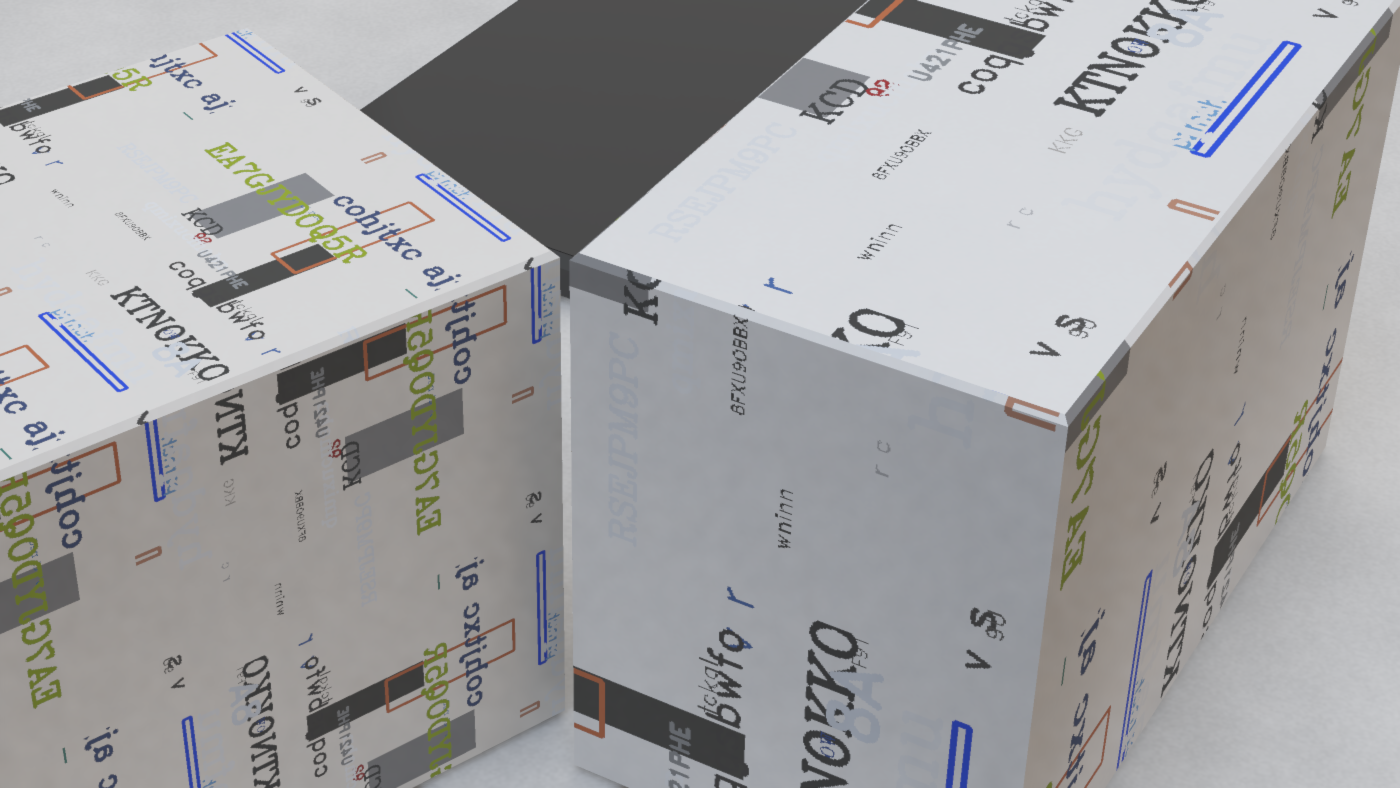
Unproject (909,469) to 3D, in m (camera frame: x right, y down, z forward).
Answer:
(0.023, 0.008, 0.292)

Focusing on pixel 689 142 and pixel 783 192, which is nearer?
pixel 783 192

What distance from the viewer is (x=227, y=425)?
294mm

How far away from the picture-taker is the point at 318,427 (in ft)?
0.99

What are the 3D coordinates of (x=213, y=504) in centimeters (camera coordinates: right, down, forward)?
(-5.4, 1.2, 29.8)

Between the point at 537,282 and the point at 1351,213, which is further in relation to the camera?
the point at 1351,213

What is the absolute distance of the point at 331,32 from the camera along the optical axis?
1.669ft

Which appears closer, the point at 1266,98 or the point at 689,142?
the point at 1266,98

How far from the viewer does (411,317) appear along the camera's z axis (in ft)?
1.00

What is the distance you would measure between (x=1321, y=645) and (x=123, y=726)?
0.540 feet

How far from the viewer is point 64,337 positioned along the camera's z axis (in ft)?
0.97

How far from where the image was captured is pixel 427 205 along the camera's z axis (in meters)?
0.32

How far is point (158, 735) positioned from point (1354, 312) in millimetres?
219

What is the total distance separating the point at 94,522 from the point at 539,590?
7.0 centimetres

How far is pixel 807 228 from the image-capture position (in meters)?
0.31

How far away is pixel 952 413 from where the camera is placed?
0.935 feet

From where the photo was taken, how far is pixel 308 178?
326mm

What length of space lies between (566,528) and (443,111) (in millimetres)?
109

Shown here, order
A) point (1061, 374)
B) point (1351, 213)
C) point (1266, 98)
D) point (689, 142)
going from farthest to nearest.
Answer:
point (689, 142), point (1351, 213), point (1266, 98), point (1061, 374)

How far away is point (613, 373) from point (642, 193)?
0.14 meters

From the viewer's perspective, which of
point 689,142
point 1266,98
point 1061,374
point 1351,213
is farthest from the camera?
point 689,142

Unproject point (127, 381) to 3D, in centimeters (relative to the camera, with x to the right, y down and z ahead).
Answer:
(-6.2, -0.1, 29.1)

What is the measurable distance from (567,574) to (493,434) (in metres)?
0.06
